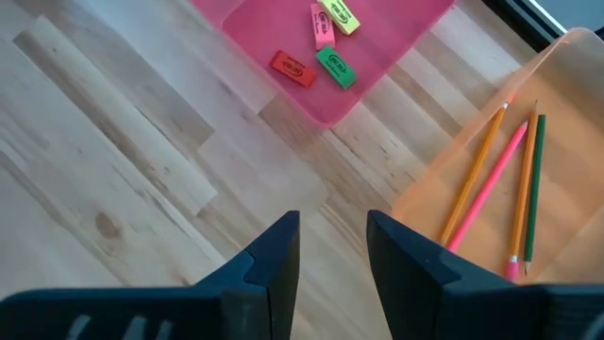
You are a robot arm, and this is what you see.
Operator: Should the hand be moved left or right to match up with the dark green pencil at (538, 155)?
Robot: right
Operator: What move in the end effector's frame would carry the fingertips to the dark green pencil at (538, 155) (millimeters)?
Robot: right: 242, down: 45 and forward: 223
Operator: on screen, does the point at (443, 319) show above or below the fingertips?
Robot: below
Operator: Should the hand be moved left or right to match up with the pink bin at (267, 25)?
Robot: left
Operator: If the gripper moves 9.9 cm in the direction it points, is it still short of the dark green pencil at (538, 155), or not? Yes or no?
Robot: yes
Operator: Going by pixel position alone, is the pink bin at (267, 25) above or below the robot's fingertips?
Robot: above
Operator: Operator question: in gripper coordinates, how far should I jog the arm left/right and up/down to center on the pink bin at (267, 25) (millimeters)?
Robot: left: 56 and up: 89
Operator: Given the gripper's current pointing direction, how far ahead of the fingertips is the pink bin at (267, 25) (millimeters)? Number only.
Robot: 280
